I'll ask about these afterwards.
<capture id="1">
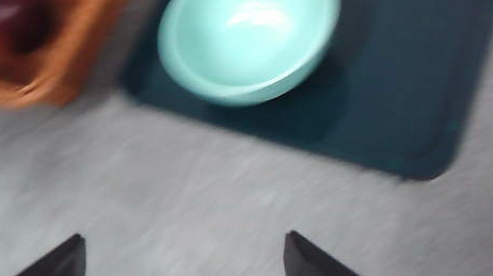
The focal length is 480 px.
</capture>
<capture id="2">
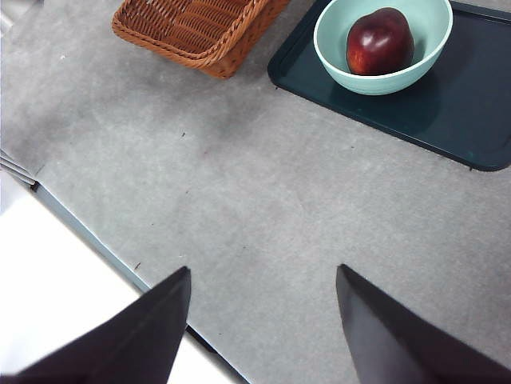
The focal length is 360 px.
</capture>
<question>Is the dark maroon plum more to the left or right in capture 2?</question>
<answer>right</answer>
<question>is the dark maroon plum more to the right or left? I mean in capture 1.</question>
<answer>left</answer>
